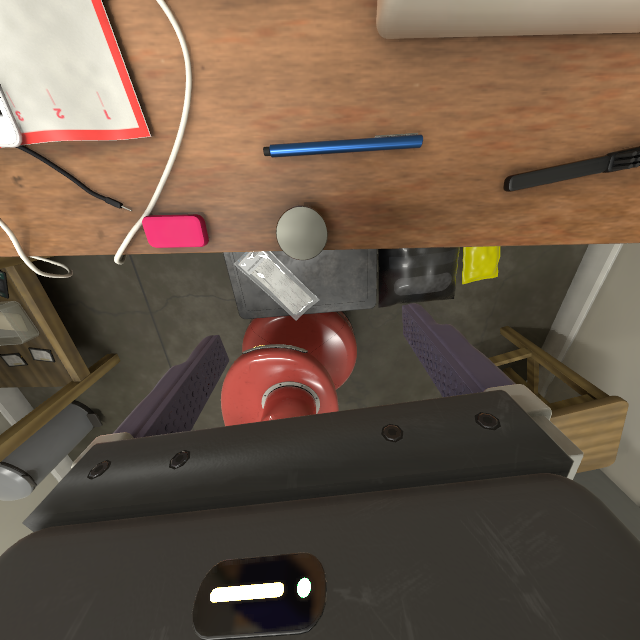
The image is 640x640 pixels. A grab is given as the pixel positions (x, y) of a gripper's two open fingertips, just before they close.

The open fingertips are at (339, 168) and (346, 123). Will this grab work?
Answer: Yes

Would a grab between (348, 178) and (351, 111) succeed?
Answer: Yes

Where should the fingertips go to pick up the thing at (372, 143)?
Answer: [[342, 166], [343, 125]]

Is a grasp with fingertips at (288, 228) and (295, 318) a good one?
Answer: No

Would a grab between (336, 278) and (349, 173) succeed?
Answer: No

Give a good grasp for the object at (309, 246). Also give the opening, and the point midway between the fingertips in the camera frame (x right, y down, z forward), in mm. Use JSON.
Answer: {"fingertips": [[267, 213], [336, 248]], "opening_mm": 66, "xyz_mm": [-15, -77, 216]}

